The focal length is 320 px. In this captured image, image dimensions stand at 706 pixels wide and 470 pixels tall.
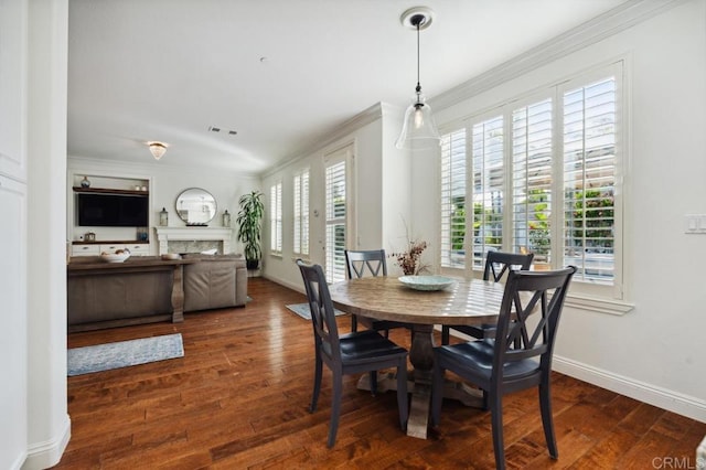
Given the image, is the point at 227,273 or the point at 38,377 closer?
the point at 38,377

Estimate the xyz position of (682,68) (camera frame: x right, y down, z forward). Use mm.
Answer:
(1983, -1000, 1920)

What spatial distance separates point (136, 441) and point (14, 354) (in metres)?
0.75

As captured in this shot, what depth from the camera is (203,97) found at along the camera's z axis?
3498mm

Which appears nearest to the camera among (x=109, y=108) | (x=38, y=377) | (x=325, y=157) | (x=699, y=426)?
(x=38, y=377)

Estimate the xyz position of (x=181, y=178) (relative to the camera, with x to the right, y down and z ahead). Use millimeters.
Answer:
(-3848, -1275, 7152)

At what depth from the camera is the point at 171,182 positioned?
7.05 meters

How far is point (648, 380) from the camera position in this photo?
205 cm

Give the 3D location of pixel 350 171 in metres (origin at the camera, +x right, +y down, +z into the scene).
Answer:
(-0.04, -0.86, 4.33)

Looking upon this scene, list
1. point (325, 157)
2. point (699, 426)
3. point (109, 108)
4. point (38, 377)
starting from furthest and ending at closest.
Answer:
point (325, 157) > point (109, 108) > point (699, 426) > point (38, 377)

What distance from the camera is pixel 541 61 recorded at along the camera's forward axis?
2.60 m

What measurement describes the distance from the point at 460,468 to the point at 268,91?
349 centimetres

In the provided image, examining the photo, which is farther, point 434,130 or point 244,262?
point 244,262

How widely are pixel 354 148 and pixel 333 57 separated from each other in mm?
1594

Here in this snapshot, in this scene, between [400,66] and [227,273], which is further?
[227,273]

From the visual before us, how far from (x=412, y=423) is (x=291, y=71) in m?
2.93

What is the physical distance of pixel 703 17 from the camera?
1.84 meters

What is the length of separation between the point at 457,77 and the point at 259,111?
7.58 feet

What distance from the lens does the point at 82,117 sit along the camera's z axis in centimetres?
412

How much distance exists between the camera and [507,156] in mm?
2830

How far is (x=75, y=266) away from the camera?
346cm

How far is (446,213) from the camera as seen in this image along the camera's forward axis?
3.41 metres

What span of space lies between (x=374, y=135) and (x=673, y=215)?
2781 millimetres
